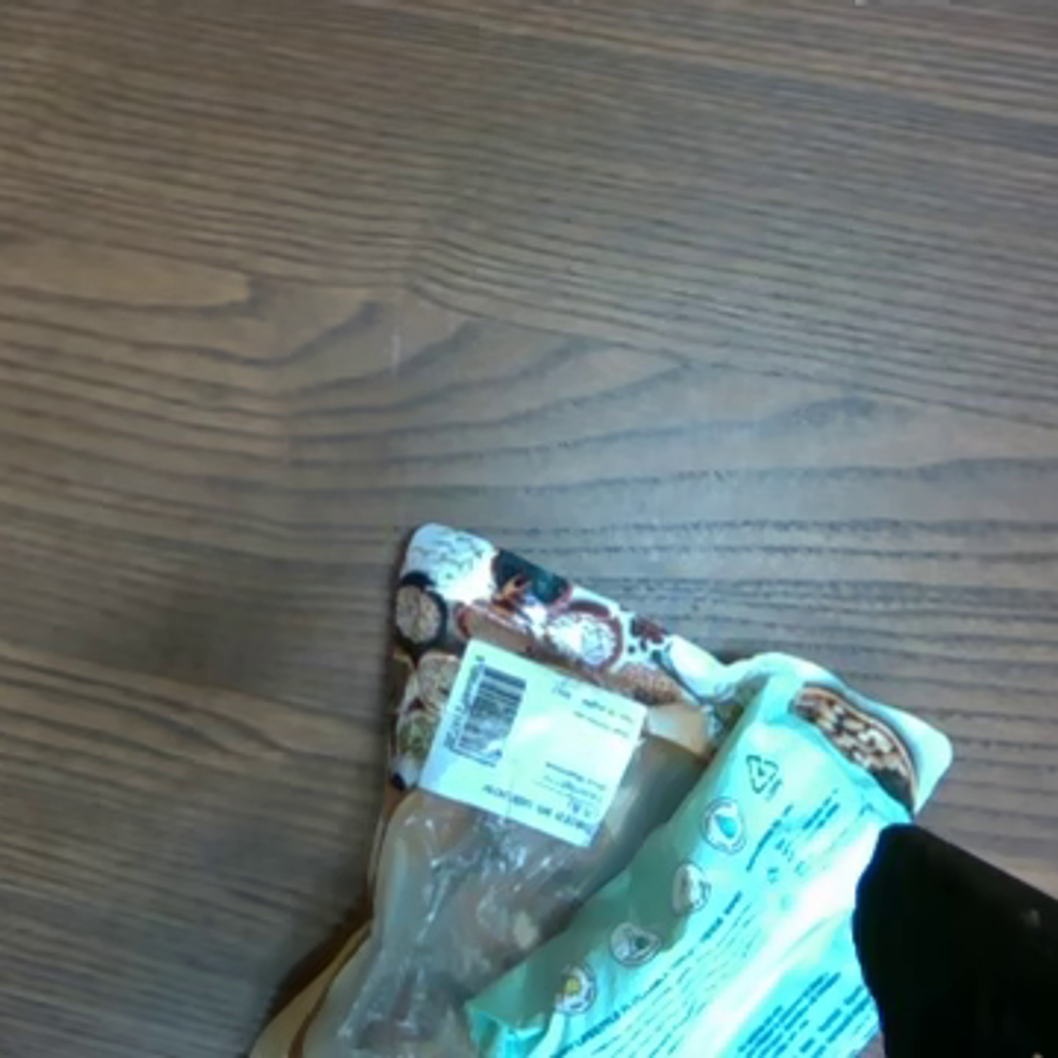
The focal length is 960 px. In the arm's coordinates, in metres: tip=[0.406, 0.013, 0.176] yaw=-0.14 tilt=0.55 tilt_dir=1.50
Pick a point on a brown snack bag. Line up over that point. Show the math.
Brown snack bag: pixel (518, 733)
Where the gripper would land: (409, 718)
Offset right in the image: about 0.028 m
Offset up in the image: about -0.003 m
Image right, in the arm's axes = (cos(yaw), sin(yaw)) = (cos(-0.14), sin(-0.14)) = (0.990, -0.140)
Image up, in the arm's axes = (-sin(yaw), cos(yaw)) = (0.140, 0.990)
Move = offset right * image right + offset up * image up = 0.028 * (0.990, -0.140) + (-0.003) * (0.140, 0.990) = (0.027, -0.007) m
New position = tip + move = (0.406, 0.013) + (0.027, -0.007) = (0.433, 0.006) m
Length of the move = sqrt(0.027^2 + (-0.007)^2) = 0.028 m
Already lined up (within 0.02 m)? 0.028 >= 0.02, so no
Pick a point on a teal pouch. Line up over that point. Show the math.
Teal pouch: pixel (736, 880)
Where the gripper would land: (409, 718)
Offset right in the image: about 0.079 m
Offset up in the image: about -0.035 m
Image right, in the arm's axes = (cos(yaw), sin(yaw)) = (cos(-0.14), sin(-0.14)) = (0.990, -0.140)
Image up, in the arm's axes = (-sin(yaw), cos(yaw)) = (0.140, 0.990)
Move = offset right * image right + offset up * image up = 0.079 * (0.990, -0.140) + (-0.035) * (0.140, 0.990) = (0.073, -0.046) m
New position = tip + move = (0.406, 0.013) + (0.073, -0.046) = (0.479, -0.033) m
Length of the move = sqrt(0.073^2 + (-0.046)^2) = 0.086 m
Already lined up (within 0.02 m)? 0.086 >= 0.02, so no
